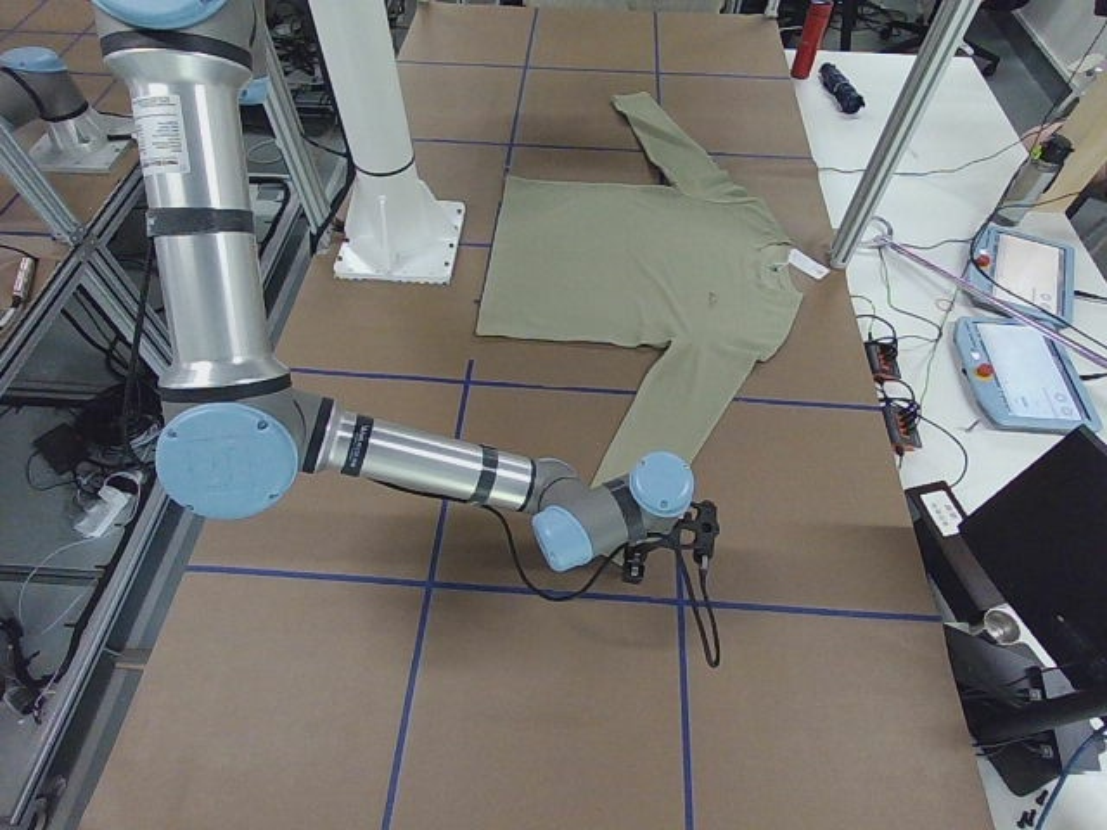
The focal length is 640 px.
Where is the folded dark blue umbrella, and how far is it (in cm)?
(834, 82), 203.9 cm
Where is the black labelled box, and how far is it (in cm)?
(966, 595), 106.5 cm
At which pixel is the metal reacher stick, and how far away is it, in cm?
(986, 294), 150.1 cm
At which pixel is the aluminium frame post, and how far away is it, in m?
(948, 28), 1.022 m
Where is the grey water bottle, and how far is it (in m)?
(1036, 175), 1.566 m
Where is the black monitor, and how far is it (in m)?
(1042, 538), 0.865 m
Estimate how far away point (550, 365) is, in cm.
127.4
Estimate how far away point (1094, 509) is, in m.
0.780
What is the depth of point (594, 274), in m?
1.423
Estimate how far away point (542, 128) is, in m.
1.766
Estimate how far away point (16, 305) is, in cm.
139.2
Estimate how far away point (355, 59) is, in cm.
108.3
